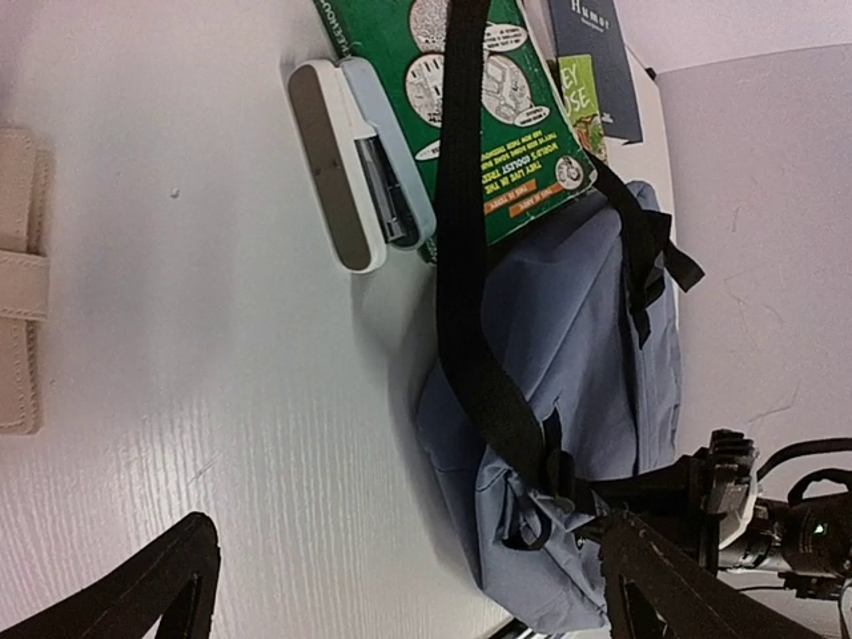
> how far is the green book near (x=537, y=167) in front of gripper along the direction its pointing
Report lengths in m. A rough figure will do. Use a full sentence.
Depth-wise, along the approach, the green book near (x=537, y=167) lies in front of the fingers by 0.22 m.
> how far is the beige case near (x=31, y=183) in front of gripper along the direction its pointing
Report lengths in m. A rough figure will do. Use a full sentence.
Depth-wise, along the approach, the beige case near (x=31, y=183) lies in front of the fingers by 0.06 m.
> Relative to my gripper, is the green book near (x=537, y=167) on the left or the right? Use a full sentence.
Horizontally, the green book near (x=537, y=167) is offset from the gripper to the right.
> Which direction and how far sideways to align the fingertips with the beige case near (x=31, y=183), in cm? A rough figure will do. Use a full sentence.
The left-right offset of the beige case near (x=31, y=183) with respect to the end effector is 13 cm left.
